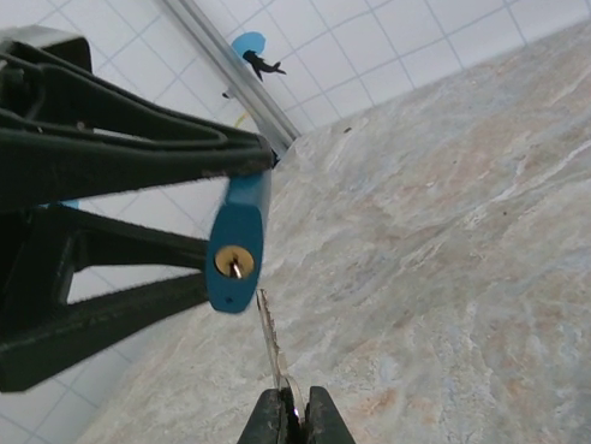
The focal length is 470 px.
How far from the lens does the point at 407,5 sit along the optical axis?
59.7cm

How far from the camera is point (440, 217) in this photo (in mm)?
394

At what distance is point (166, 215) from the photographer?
27.93 inches

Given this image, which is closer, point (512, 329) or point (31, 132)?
point (31, 132)

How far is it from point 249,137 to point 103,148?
4.5 cm

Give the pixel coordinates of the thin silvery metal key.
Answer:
(269, 333)

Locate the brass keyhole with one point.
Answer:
(234, 264)

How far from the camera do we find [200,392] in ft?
1.432

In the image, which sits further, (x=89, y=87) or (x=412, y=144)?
(x=412, y=144)

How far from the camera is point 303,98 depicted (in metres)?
0.795

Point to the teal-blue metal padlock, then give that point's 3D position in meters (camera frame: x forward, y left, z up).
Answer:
(237, 237), at (0.121, 0.015, -0.004)

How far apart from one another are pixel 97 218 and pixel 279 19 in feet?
2.047

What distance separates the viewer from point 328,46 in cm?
69.8

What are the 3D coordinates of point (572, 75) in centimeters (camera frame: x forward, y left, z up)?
(42.1, -24.3, 12.9)

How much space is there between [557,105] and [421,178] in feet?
0.421

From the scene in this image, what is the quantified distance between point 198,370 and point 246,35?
20.92 inches

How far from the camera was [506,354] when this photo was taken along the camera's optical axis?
262 millimetres

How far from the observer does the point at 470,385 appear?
263 mm

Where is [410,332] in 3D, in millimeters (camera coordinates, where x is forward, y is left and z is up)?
(322, -79, -76)

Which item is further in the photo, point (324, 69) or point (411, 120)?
point (324, 69)
